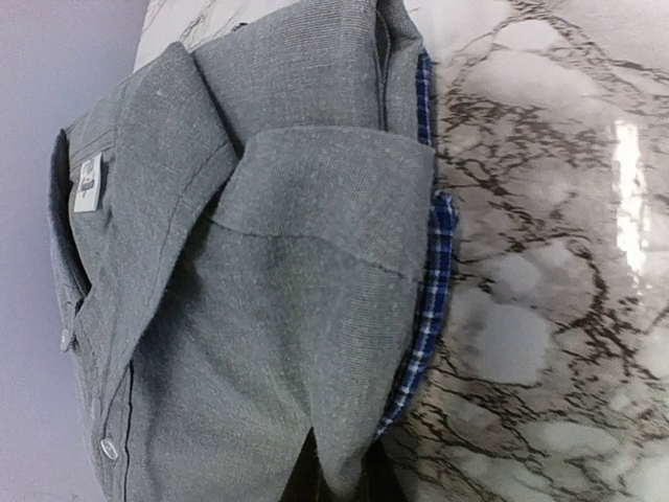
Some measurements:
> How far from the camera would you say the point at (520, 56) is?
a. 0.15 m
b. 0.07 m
b.
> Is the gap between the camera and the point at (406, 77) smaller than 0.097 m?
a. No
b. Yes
b.
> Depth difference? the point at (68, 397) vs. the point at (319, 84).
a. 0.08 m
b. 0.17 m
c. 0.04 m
b.
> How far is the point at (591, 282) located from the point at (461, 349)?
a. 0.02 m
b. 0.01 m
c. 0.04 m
c.
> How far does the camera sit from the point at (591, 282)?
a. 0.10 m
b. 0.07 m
b.
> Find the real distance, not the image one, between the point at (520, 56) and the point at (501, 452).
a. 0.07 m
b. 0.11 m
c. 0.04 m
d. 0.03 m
b.
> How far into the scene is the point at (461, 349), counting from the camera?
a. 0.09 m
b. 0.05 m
a.
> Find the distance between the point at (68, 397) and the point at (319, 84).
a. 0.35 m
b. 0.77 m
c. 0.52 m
a.
